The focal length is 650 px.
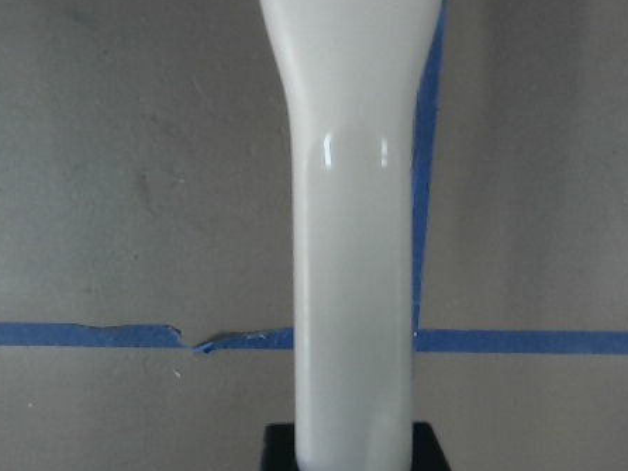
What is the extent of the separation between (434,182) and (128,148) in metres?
0.10

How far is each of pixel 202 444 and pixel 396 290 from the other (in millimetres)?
167

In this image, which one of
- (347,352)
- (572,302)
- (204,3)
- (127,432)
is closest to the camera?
(347,352)

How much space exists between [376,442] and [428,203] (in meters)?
0.11

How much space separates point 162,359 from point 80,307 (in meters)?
0.04

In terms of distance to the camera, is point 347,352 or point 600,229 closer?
point 347,352

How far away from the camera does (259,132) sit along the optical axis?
21.4 cm

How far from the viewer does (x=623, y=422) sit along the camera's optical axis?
25.9 centimetres

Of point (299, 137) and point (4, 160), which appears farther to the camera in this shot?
point (4, 160)

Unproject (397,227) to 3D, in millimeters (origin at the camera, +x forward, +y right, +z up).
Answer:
(128, 16, 2)

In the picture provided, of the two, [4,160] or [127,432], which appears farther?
[127,432]

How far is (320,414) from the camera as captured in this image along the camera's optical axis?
0.13m

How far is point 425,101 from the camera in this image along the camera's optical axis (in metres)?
0.21

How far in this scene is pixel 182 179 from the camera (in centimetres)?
22.1

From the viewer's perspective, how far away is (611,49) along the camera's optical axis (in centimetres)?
20.2

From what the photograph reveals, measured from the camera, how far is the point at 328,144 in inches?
4.90

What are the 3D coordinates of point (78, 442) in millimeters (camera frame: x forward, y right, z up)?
(265, -96, -84)

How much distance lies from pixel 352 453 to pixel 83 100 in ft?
0.48

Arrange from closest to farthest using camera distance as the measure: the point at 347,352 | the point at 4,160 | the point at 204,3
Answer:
the point at 347,352
the point at 204,3
the point at 4,160

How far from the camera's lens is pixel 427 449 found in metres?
0.14

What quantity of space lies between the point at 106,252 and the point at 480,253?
13.3 cm

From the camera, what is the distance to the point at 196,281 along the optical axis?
23.6cm

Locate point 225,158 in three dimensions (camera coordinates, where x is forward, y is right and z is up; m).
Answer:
(0.218, -0.030, 0.026)
